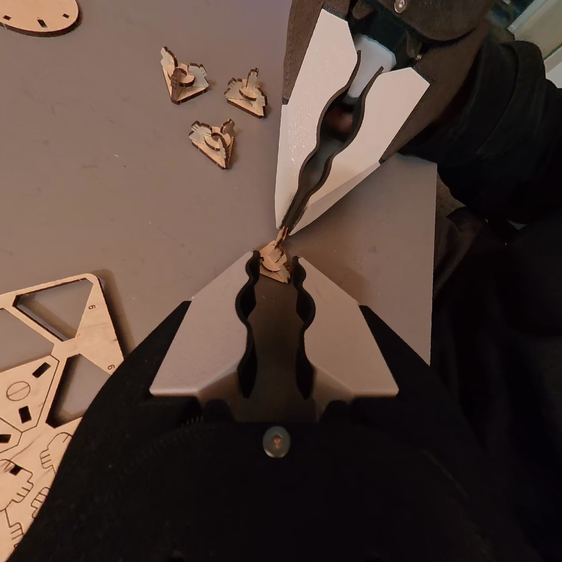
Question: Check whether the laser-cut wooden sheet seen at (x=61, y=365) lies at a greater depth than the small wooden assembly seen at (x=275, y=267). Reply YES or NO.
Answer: NO

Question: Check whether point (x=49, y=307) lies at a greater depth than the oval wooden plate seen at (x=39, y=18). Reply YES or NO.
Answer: NO

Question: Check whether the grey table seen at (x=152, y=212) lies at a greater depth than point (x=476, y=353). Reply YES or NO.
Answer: NO

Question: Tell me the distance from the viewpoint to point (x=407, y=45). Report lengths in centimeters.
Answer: Around 11.3 centimeters

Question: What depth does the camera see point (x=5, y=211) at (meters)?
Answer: Around 0.118 meters

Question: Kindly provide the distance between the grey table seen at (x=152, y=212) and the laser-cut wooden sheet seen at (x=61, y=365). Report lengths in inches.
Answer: Around 3.5 inches

